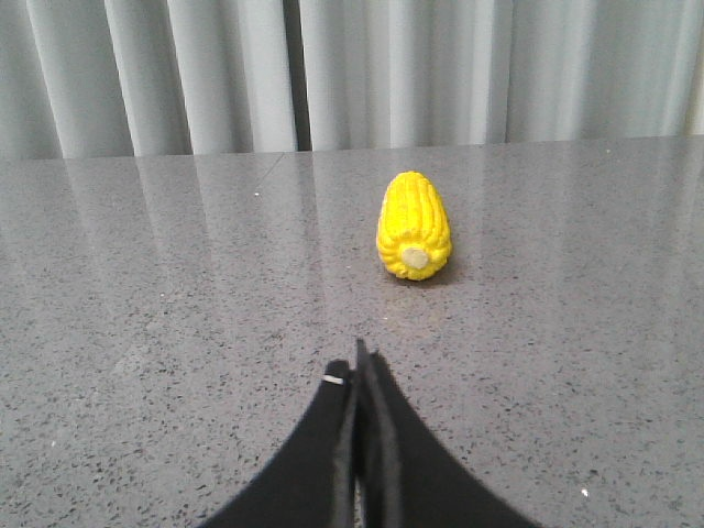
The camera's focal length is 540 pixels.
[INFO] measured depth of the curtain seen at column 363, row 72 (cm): 73.8
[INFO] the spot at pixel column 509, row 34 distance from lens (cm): 69.3
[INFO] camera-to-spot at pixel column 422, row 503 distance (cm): 6.5
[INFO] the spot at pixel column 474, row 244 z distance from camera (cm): 42.8
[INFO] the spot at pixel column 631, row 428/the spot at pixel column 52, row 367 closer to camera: spot at pixel column 631, row 428
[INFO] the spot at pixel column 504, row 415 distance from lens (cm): 24.6
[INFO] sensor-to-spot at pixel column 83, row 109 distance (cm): 77.8
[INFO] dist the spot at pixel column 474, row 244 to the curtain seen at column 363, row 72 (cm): 39.9
